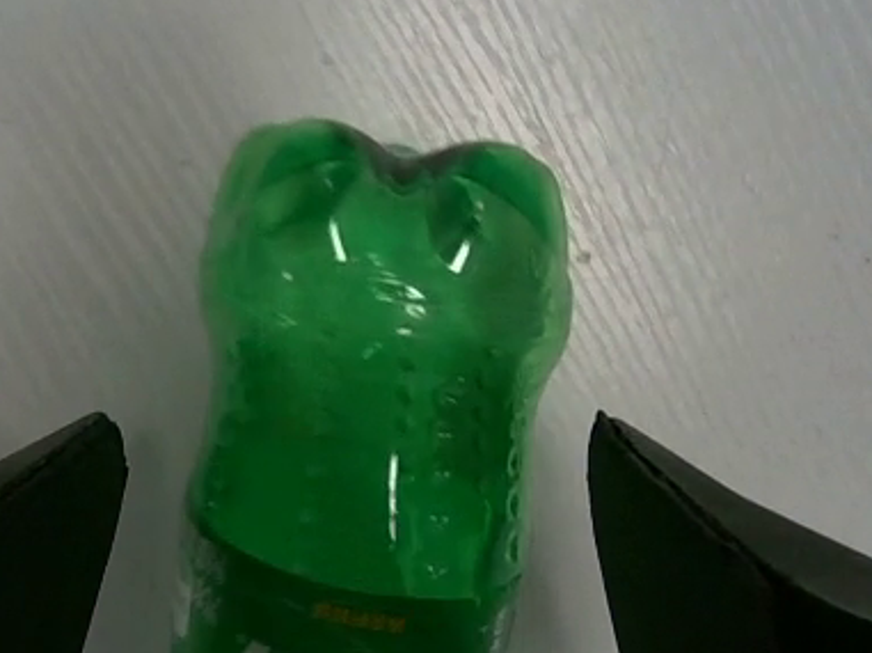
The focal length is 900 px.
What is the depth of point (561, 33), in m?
0.18
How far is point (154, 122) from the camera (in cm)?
17.8
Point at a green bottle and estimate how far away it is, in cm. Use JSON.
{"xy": [387, 285], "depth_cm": 12.8}
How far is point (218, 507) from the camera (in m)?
0.14
